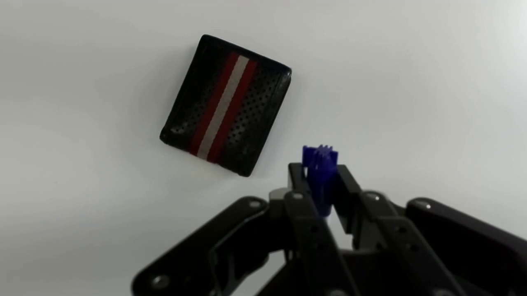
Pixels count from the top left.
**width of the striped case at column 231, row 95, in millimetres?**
roughly 87mm

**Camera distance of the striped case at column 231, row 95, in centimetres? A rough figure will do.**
roughly 26cm

